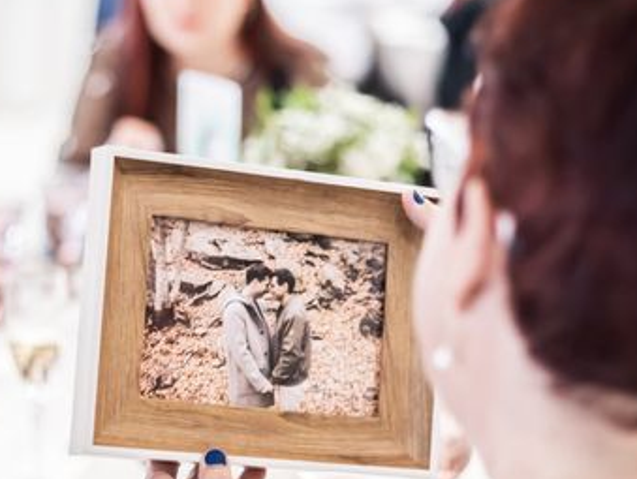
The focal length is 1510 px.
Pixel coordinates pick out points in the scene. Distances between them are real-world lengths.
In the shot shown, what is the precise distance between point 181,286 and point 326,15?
15.9 feet

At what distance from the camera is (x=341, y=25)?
6150 mm

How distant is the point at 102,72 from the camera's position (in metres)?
3.41

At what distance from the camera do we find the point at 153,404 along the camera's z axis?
4.41ft

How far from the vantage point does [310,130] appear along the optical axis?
2488mm

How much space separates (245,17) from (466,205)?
257 cm

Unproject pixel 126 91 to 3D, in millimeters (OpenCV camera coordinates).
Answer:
(-426, -329, 3362)

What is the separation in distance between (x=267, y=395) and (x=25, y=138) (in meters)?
6.89

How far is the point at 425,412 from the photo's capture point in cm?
142

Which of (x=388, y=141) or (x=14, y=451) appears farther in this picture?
(x=388, y=141)

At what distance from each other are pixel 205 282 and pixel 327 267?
115mm

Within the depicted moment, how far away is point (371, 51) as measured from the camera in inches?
228

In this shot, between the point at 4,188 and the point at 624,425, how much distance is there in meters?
6.13

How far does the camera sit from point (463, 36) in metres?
5.14

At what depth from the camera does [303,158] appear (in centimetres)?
249

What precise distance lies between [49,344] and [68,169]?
1428 millimetres

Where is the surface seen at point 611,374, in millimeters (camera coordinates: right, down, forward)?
(169, 78, 876)

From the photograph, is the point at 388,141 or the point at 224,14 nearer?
the point at 388,141

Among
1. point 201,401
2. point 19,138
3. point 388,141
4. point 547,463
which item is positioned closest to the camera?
point 547,463

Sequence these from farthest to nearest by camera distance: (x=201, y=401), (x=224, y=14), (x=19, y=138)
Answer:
(x=19, y=138) → (x=224, y=14) → (x=201, y=401)

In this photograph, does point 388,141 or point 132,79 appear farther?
point 132,79

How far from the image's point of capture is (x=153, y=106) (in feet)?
11.2

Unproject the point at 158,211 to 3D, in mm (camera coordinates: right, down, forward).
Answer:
(-143, -25, 1355)
